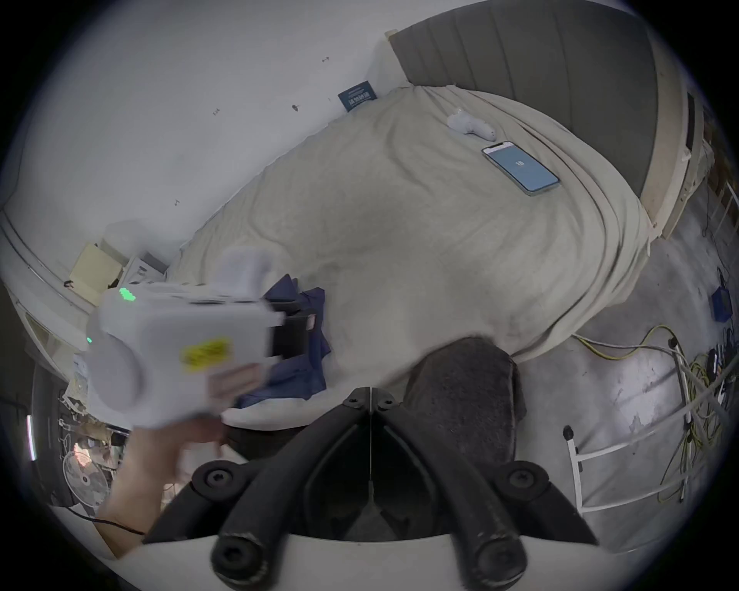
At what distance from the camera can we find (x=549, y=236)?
202 mm

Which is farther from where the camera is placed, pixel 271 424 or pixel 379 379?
pixel 271 424

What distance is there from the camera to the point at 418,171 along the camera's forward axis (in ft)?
1.15

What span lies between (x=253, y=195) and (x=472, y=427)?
96.0 cm

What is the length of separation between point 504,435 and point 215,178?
1.57 meters

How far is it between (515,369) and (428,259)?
0.17 m

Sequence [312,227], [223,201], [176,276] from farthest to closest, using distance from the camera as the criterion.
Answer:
1. [223,201]
2. [176,276]
3. [312,227]

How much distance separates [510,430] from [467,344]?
94 millimetres

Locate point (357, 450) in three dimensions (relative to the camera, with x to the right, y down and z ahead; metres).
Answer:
(-0.005, 0.064, 0.076)

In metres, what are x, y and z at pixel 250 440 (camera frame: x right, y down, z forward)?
(-0.272, 0.331, 0.381)

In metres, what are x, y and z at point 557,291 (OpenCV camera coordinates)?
(0.214, -0.005, 0.188)

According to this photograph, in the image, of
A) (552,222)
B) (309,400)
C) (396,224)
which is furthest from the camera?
(396,224)

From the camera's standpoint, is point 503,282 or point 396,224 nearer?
point 503,282

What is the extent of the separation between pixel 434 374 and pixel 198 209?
1.64m

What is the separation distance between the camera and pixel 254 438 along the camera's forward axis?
1.286 ft

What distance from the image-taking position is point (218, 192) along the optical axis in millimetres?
1059

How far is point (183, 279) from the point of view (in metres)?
0.76

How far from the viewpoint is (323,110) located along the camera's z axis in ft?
2.82

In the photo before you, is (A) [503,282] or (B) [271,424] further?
(B) [271,424]

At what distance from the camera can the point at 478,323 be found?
216 millimetres

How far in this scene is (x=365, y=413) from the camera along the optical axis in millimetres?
84

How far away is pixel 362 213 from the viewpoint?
364mm

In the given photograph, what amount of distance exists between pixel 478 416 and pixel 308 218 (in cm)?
44.6
